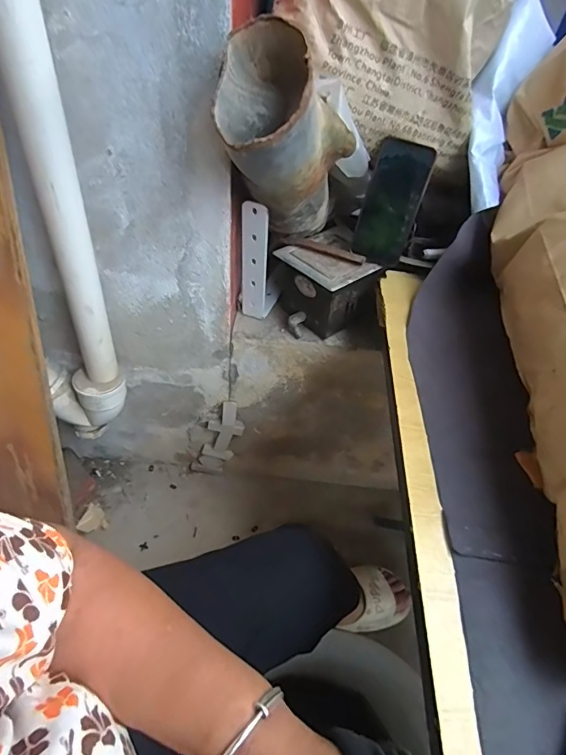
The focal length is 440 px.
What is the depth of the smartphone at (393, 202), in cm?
63.7
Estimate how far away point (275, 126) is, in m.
0.499
